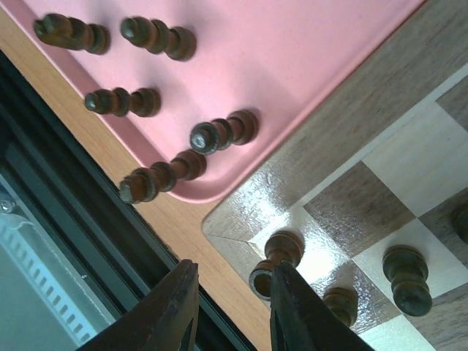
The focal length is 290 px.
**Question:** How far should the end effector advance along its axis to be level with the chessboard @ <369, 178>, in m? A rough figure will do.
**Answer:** 0.03

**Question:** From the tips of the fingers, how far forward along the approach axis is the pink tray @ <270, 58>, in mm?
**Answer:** 75

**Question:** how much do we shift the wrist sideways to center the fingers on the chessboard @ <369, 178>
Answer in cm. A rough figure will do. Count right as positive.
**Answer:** 5

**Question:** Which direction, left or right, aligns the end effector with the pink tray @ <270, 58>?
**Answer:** right

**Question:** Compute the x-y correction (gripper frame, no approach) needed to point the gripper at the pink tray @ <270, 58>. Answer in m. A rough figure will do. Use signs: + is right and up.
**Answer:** 0.01, 0.06

